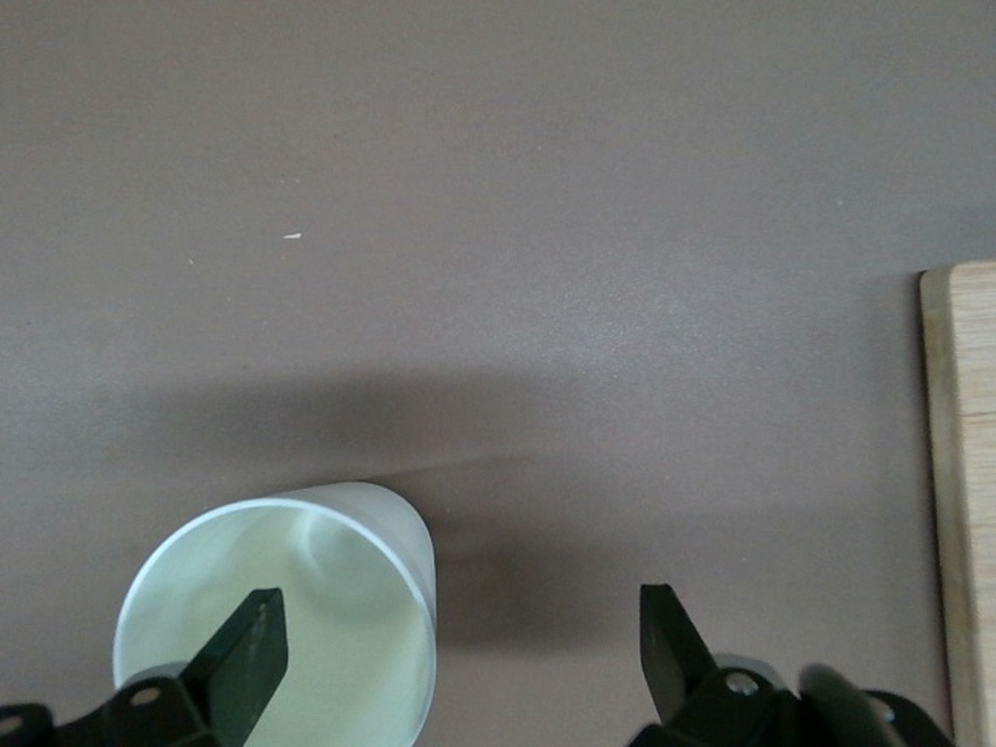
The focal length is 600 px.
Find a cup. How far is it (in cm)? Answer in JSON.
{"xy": [347, 548], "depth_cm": 22.0}
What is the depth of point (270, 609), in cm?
14.1
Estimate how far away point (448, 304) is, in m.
0.220
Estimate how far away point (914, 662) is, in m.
0.217
